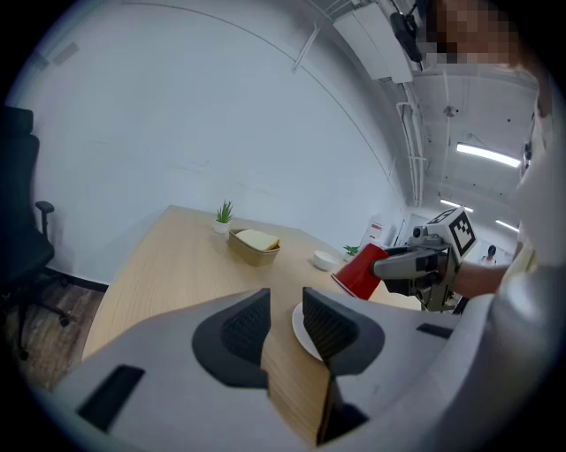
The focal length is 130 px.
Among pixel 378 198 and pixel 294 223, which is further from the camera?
pixel 378 198

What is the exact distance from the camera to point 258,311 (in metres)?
0.090

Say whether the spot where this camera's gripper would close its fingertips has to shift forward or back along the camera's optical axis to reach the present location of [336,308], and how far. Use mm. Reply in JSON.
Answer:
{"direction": "back", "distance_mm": 42}

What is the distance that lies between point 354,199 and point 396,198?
8.299ft

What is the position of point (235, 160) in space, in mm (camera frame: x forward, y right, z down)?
(779, -320, -418)

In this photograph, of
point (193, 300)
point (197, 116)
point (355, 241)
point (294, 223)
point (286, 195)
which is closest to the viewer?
point (193, 300)

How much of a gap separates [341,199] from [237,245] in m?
1.454

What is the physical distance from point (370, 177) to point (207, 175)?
2182mm

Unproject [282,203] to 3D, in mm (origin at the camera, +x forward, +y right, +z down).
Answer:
(1075, -25, -177)

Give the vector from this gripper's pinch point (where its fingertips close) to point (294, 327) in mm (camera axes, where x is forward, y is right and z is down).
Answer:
(78, 6, 117)

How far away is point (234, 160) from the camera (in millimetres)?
776

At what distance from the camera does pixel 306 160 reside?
3.531ft

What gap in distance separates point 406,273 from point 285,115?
1156 mm

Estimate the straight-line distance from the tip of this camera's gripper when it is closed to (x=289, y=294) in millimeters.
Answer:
207

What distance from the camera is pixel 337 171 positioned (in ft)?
4.392

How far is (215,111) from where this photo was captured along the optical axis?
60.4 centimetres

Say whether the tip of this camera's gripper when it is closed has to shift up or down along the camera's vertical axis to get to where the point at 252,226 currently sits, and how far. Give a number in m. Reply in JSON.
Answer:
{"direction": "up", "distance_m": 0.045}

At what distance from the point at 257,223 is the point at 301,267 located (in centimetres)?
53.2

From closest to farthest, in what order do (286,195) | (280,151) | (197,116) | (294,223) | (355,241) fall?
(197,116)
(280,151)
(286,195)
(294,223)
(355,241)

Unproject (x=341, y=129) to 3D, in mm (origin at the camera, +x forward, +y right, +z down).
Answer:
(1196, 605, -1037)

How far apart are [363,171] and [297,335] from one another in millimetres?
2041

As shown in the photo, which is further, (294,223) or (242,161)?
(294,223)

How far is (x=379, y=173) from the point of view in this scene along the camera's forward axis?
1997 mm

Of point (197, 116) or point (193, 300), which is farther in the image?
point (197, 116)

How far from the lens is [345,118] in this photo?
1.182m

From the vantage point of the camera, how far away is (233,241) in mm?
403

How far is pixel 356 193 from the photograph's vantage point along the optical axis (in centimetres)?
170.2
